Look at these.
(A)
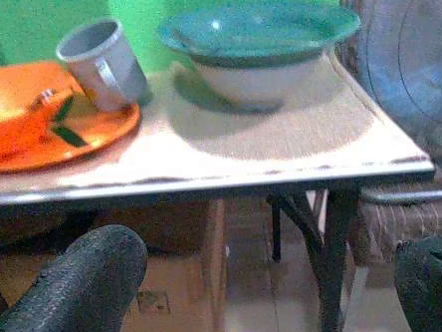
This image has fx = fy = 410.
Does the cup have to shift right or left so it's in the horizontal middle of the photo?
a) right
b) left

a)

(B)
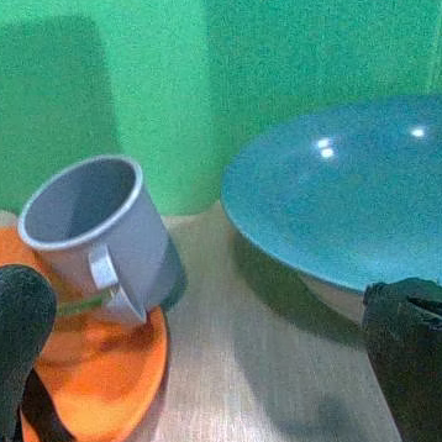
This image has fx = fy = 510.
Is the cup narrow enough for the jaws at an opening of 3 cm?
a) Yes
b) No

b)

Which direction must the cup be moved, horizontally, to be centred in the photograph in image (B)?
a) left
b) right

b)

